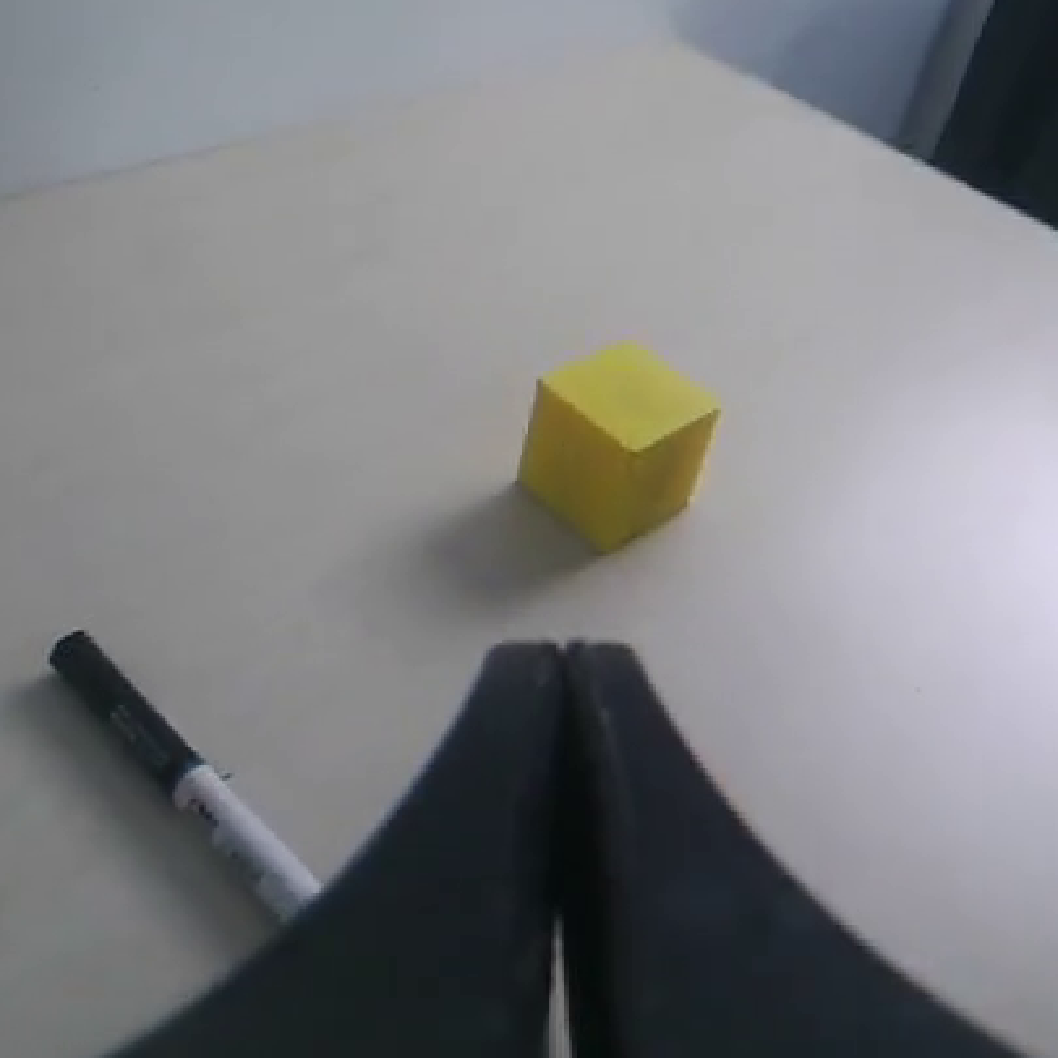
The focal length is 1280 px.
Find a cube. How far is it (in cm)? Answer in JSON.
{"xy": [617, 442], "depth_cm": 53.4}
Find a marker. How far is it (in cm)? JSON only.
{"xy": [178, 771], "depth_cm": 42.8}
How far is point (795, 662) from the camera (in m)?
0.53
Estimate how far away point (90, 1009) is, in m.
0.37
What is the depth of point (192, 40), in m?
0.73
